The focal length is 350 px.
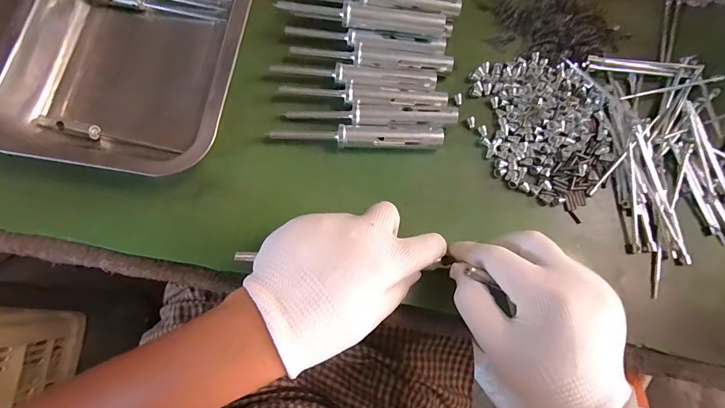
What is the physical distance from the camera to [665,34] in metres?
0.34

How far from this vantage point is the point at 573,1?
0.33 m

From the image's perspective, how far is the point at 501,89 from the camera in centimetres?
32.0

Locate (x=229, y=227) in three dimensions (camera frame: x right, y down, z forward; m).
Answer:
(-0.110, 0.020, 0.284)

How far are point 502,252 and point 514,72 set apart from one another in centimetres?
18.4

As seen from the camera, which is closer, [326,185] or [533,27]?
[326,185]

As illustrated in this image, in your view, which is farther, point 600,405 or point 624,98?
point 624,98

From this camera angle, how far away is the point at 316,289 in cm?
19.7

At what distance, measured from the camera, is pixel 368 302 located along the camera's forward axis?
212 mm

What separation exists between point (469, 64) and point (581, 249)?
0.19 m

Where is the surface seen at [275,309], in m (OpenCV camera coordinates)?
(-0.048, 0.058, 0.190)

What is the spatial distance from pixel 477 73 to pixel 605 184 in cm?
14.6

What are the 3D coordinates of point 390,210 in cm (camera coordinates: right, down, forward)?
(1.9, 0.5, 24.4)

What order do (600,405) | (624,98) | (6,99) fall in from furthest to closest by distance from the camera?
(624,98) → (6,99) → (600,405)

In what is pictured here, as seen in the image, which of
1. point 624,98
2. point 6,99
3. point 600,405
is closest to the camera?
point 600,405

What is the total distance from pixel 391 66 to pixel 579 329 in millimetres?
242

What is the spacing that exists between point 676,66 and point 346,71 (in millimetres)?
295

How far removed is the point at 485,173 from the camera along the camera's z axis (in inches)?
11.96

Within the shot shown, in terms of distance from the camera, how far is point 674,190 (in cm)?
30.1

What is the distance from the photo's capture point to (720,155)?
0.31 meters

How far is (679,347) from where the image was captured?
10.97 inches

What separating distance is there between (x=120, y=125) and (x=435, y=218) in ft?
0.95
